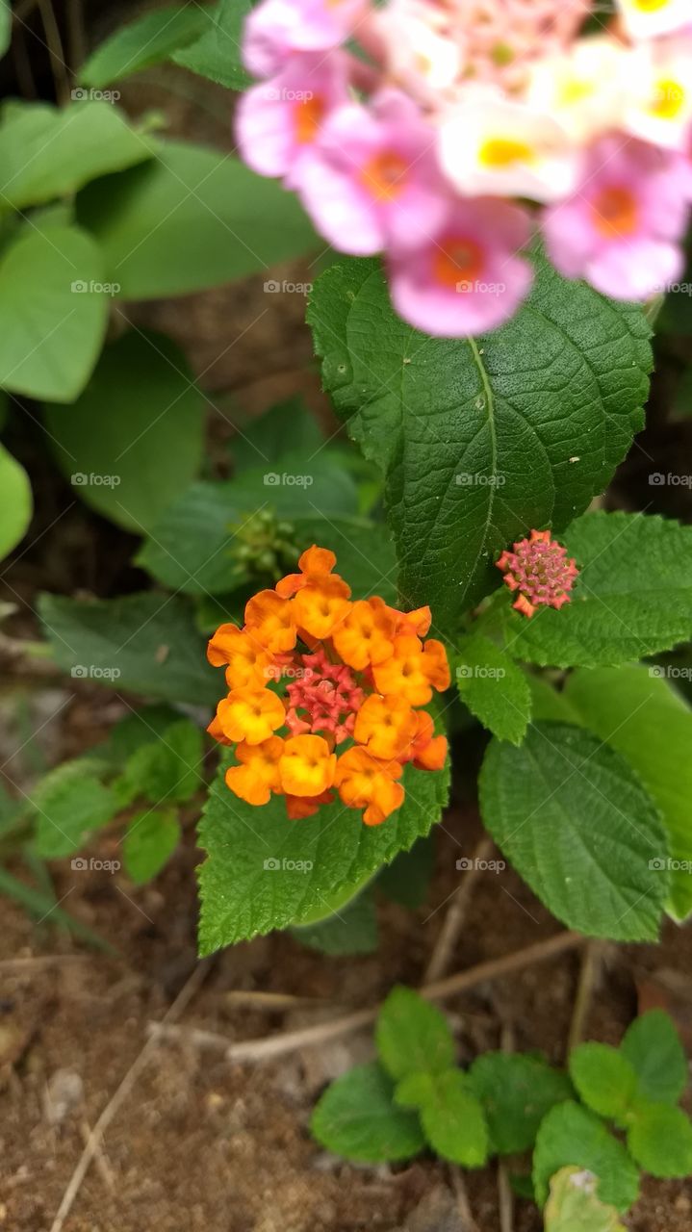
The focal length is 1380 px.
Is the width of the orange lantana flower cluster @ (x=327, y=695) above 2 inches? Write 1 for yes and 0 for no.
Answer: 0
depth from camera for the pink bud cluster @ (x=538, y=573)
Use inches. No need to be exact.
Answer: That's 7 inches.
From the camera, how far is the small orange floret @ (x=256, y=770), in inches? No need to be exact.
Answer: Looks like 7 inches.
